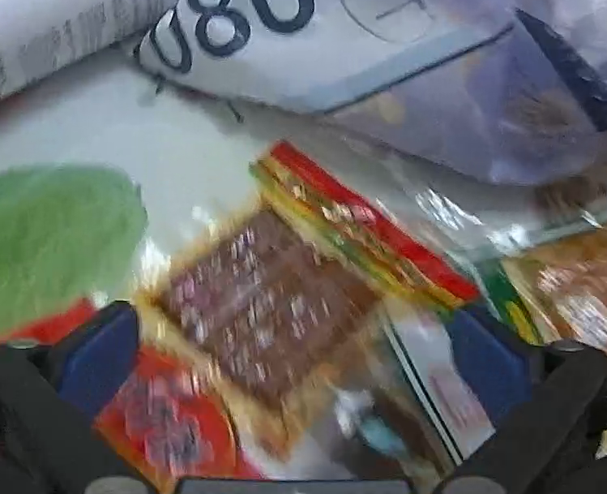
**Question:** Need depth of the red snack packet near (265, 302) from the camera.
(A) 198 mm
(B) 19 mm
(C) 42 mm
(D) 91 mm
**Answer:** A

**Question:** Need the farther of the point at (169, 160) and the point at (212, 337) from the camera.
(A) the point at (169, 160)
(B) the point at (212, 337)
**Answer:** A

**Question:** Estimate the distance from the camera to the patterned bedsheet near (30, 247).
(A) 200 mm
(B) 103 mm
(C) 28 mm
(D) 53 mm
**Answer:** A

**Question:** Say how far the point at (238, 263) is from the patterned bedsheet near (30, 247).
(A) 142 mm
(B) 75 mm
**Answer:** B

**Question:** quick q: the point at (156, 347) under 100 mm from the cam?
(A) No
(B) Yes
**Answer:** A

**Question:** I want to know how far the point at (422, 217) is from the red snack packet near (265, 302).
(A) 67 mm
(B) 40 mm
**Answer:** A

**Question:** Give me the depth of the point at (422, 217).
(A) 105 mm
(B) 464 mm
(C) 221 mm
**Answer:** C

